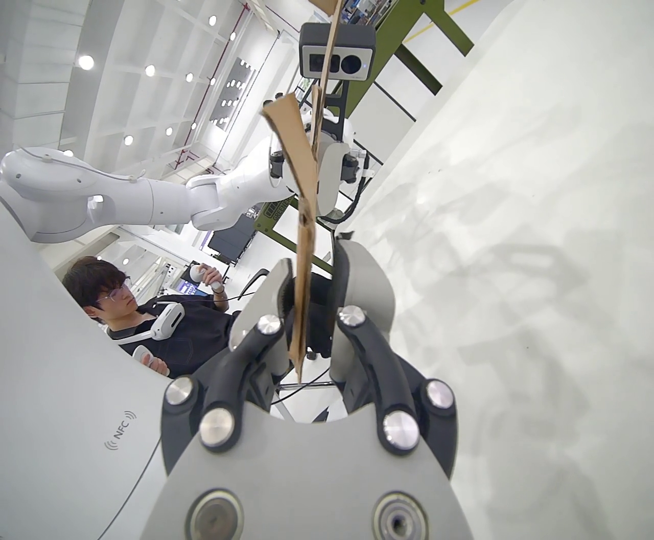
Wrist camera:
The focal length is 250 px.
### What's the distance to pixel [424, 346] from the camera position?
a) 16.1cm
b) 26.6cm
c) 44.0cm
b

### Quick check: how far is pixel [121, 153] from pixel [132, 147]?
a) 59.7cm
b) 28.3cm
b

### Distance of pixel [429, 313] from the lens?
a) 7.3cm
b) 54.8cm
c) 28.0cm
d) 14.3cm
c

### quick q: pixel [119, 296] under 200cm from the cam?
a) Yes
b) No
a

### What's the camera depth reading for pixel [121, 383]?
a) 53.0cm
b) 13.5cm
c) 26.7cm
c

